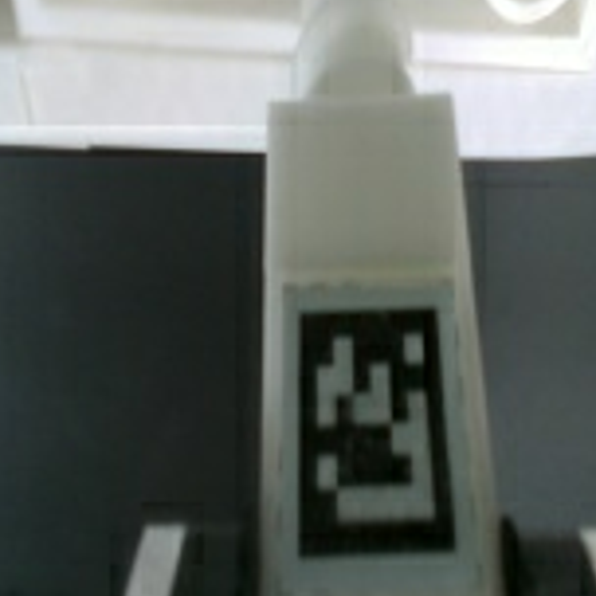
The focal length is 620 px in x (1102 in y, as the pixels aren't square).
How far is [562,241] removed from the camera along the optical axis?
0.861ft

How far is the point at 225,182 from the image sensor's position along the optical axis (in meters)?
0.240

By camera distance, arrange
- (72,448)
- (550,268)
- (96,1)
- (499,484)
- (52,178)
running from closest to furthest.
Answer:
(96,1)
(52,178)
(550,268)
(72,448)
(499,484)

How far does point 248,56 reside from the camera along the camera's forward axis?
0.179 meters

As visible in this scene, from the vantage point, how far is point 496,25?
180 millimetres

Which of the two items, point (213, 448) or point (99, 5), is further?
point (213, 448)

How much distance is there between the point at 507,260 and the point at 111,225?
166mm

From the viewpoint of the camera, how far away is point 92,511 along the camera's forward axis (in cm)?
33.8

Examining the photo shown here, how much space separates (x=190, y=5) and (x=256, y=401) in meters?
0.149

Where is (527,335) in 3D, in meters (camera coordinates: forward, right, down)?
(0.289, 0.109, 0.010)

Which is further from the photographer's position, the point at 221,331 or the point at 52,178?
the point at 221,331

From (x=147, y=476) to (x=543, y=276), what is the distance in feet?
0.664

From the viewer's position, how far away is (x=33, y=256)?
0.253 meters

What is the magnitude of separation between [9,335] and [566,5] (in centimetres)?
23.1

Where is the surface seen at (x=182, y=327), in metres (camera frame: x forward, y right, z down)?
(0.276, -0.051, 0.007)

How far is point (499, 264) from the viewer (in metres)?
0.267

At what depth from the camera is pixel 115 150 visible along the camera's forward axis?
0.231 meters
